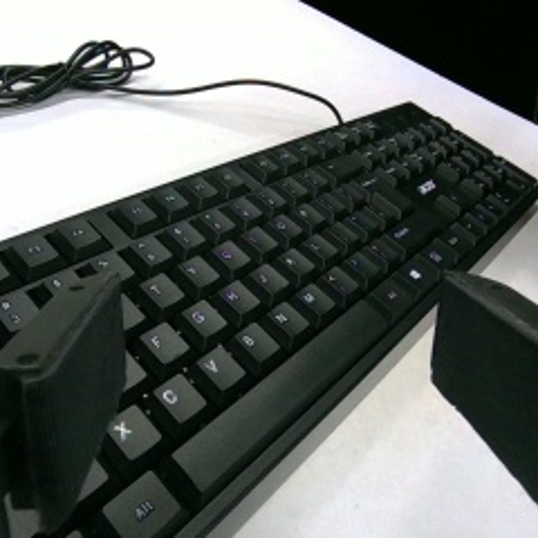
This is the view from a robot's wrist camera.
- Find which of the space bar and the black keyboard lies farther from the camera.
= black keyboard
